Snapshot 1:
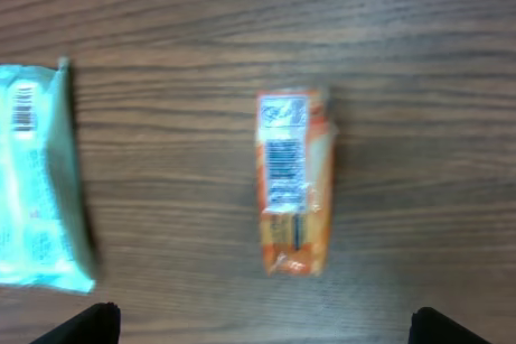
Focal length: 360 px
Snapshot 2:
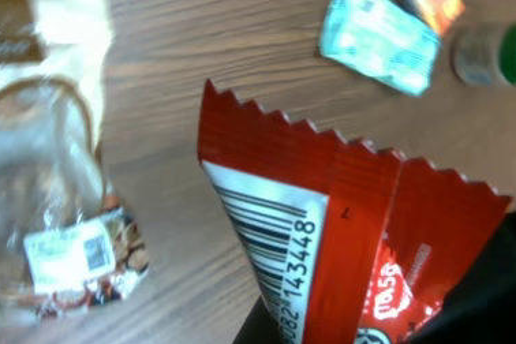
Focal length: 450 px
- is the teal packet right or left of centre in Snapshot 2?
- right
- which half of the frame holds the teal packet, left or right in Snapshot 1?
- left
